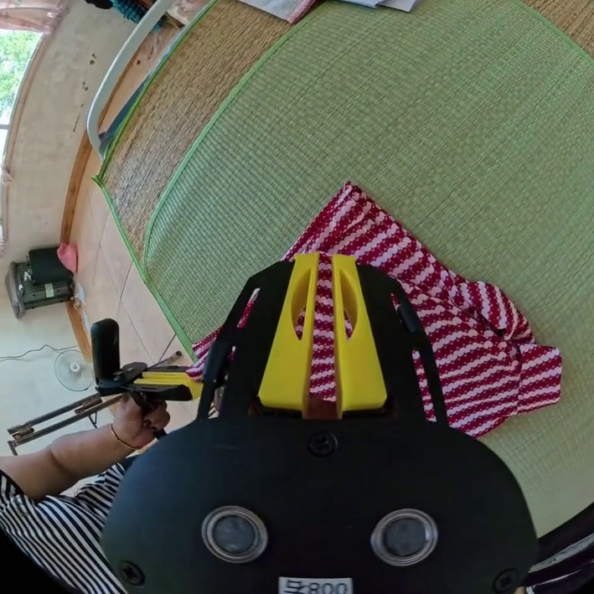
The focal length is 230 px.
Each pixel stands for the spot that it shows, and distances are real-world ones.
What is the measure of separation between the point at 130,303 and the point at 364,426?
5.896 feet

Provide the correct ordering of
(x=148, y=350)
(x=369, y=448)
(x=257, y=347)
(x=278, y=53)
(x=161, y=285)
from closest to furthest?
(x=369, y=448) → (x=257, y=347) → (x=278, y=53) → (x=161, y=285) → (x=148, y=350)

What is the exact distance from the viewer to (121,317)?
1539 mm

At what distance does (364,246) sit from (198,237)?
8.93 inches

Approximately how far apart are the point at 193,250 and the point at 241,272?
0.09m

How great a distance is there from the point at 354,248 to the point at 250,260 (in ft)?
0.43

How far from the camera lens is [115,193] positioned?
38.7 centimetres

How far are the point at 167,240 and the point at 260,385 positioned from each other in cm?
34.0

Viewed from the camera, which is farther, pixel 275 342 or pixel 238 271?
pixel 238 271

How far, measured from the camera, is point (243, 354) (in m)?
0.07

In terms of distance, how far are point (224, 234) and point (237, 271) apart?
0.05 m

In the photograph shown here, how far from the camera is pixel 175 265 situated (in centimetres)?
33.3

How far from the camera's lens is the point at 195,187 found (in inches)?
11.40

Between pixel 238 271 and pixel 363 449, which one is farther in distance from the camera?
pixel 238 271

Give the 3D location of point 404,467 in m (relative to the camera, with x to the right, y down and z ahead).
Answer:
(0.023, 0.039, 0.043)

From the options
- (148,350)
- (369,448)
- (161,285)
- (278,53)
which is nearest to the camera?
(369,448)

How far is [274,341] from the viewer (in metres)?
0.08

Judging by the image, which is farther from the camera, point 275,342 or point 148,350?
point 148,350

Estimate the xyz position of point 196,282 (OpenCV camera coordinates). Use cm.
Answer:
(-14.2, -1.7, 31.9)

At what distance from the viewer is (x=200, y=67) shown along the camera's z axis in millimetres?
245

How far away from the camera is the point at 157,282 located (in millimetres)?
357

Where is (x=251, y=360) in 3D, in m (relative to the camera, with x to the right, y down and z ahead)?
(-0.014, 0.020, 0.074)

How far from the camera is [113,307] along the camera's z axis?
158.7cm
